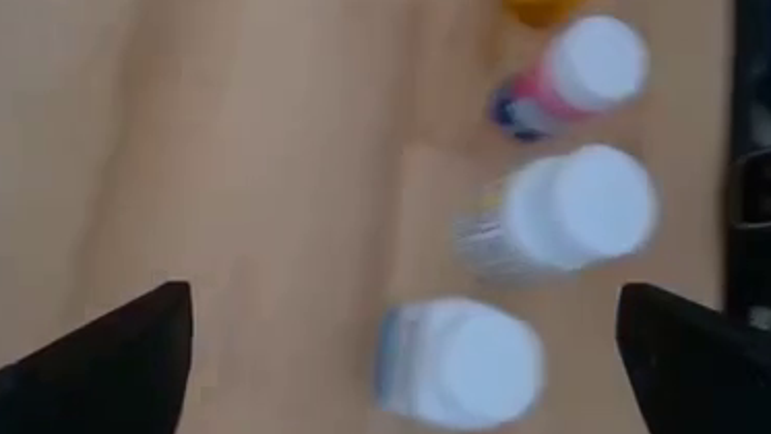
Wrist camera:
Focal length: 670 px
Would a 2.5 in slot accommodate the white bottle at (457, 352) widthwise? Yes.
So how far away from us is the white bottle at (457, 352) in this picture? Around 9.7 in.
